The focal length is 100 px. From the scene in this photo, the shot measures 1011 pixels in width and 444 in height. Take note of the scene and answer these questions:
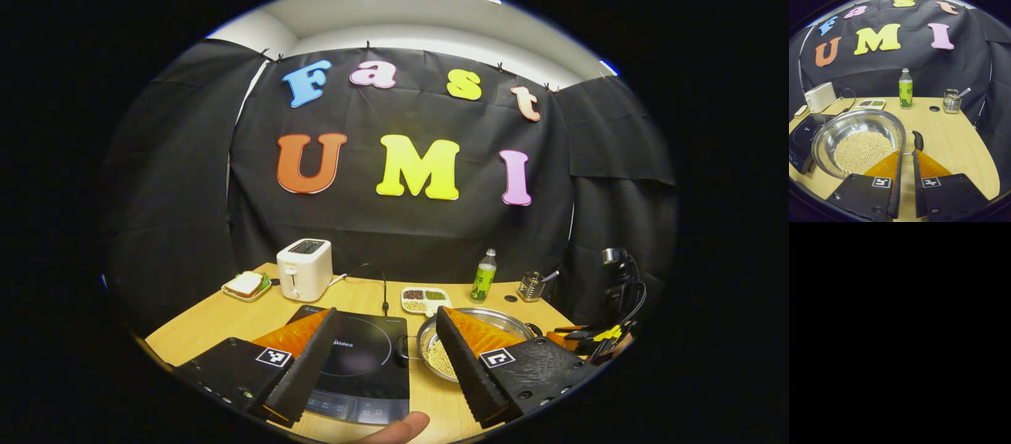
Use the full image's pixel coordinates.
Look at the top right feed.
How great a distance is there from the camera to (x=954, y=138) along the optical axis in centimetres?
29.5

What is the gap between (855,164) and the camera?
0.202 m

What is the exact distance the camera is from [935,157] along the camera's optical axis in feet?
0.780

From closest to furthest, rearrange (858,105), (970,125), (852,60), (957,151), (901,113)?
(957,151) → (970,125) → (901,113) → (858,105) → (852,60)

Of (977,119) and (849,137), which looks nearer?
(849,137)

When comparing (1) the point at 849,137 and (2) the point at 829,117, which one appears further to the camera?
(2) the point at 829,117

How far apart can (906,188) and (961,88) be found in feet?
2.687

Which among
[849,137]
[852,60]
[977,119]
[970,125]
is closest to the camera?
[849,137]

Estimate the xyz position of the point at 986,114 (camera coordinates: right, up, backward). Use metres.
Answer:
(0.752, -0.028, -0.622)

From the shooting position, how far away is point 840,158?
21.5cm

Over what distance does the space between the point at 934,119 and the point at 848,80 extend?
744 millimetres

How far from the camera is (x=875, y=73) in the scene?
0.694 m

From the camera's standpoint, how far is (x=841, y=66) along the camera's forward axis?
648 mm

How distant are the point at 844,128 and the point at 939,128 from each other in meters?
0.348

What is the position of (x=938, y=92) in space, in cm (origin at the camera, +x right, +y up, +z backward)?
(30.7, 16.7, -73.2)

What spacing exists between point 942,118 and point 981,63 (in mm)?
674

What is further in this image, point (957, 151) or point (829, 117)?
point (829, 117)

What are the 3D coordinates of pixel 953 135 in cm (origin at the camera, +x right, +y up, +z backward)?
(18.7, -9.9, -30.5)

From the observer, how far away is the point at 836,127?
0.287 metres

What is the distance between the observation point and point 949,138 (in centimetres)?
29.9

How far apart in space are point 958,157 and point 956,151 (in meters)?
0.024

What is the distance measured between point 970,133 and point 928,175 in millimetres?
329

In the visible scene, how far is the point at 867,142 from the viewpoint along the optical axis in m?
0.274
